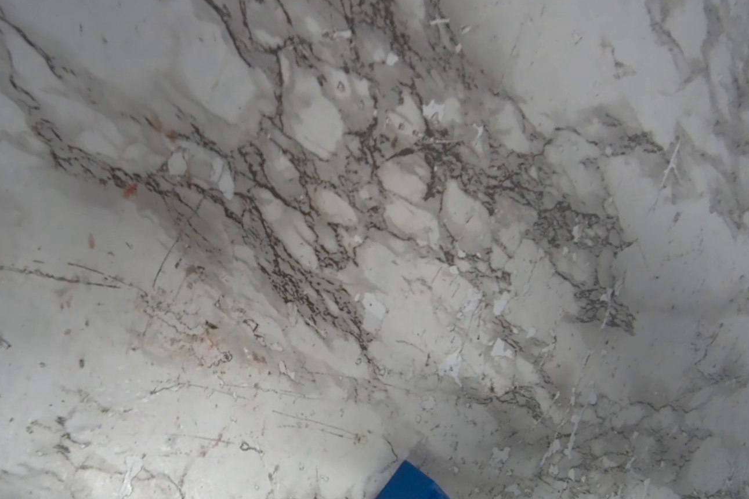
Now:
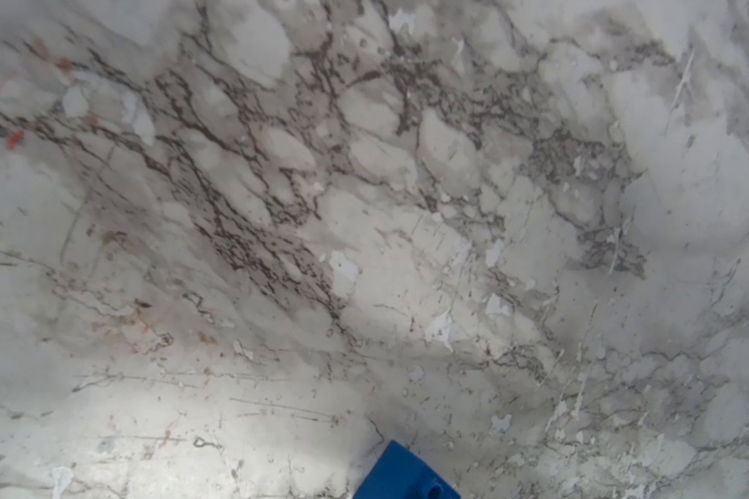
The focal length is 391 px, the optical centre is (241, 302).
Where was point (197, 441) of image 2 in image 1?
[243, 445]
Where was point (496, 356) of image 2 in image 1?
[499, 394]
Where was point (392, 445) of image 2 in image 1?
[405, 464]
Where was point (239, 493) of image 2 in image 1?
[273, 494]
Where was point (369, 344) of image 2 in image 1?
[391, 374]
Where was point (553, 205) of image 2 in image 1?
[554, 265]
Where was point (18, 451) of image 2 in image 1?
[102, 440]
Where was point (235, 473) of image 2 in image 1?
[271, 476]
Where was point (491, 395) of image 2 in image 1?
[493, 428]
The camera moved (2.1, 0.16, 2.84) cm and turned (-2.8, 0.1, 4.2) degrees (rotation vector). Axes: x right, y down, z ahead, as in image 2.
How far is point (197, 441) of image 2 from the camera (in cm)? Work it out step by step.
Match in image 1: (243, 445)
Lens distortion: small, but non-square pixels can throw off triangulation
Depth ≈ 14.7 cm
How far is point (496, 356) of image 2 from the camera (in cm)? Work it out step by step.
Match in image 1: (499, 394)
Lens distortion: small
Without the rotation = (499, 394) rotated by (2.8, -0.1, -4.2) degrees = (501, 355)
Disparity in x = 501 - 496 = 5 px, too small to triangulate
Depth ≈ 19.9 cm
